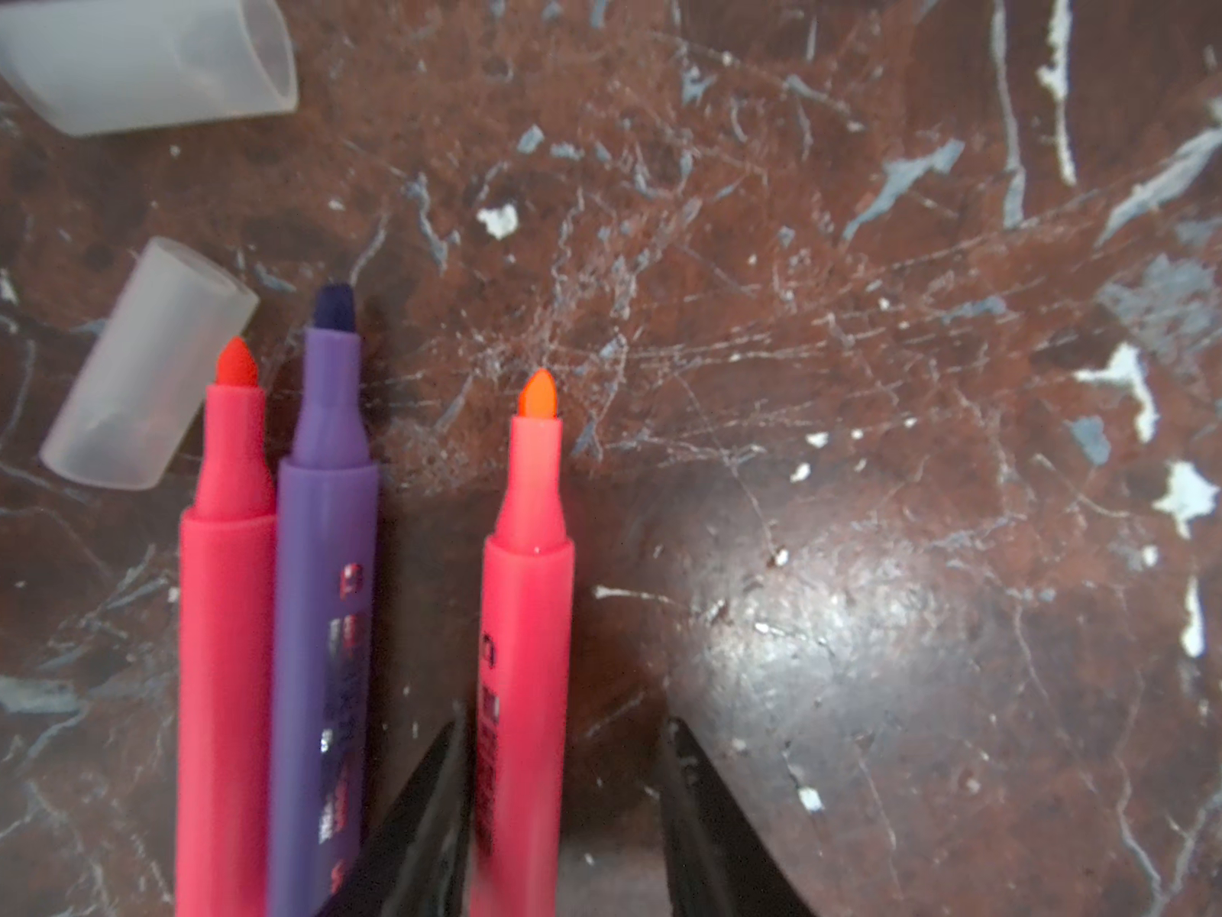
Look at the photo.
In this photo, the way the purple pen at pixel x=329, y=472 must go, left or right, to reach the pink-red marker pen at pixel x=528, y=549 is right.
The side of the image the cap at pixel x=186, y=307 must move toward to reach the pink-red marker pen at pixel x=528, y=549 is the right.
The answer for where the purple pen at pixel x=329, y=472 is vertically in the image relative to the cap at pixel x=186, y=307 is down.
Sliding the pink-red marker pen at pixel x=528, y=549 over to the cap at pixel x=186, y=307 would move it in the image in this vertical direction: up.
